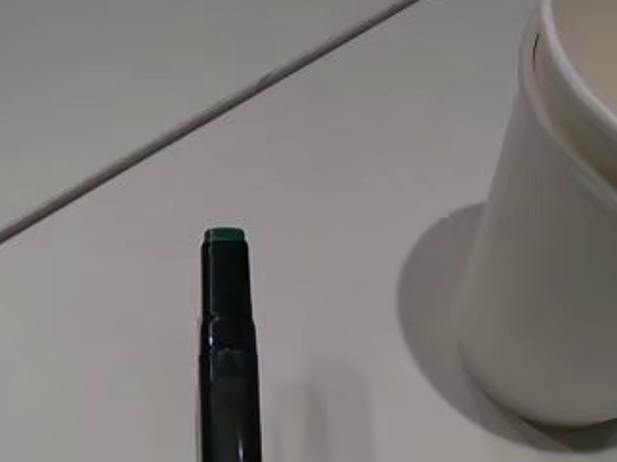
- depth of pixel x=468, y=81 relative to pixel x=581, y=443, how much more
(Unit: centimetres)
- Approximately 10.0 cm
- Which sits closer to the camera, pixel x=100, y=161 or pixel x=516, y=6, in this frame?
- Pixel x=100, y=161
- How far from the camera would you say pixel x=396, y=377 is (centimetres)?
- Approximately 26.3 cm
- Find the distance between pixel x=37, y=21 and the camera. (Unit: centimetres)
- Approximately 35.0 cm
